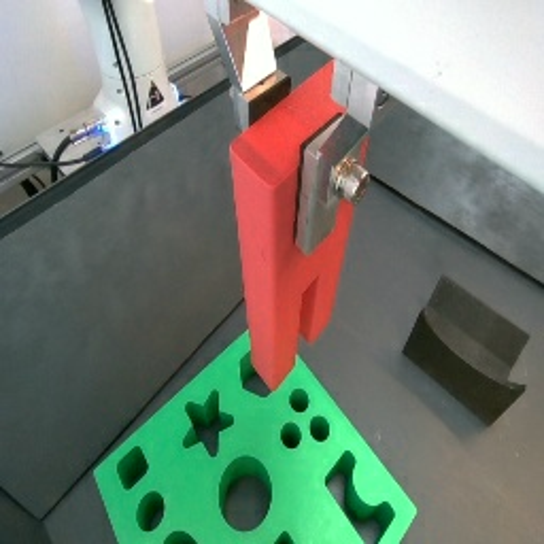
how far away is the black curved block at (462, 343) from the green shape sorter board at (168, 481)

Estimated: 15.8 inches.

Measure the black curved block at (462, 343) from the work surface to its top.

It stands 2.5 inches high.

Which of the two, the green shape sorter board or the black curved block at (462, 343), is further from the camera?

The black curved block is deeper.

